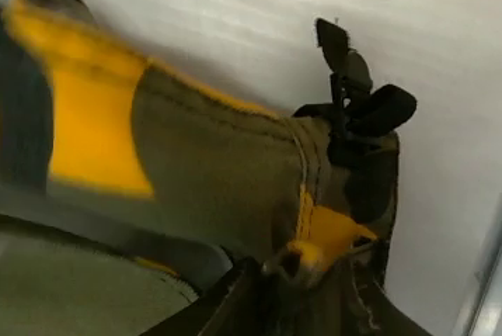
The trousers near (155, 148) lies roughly 5.3 cm from the fingertips.
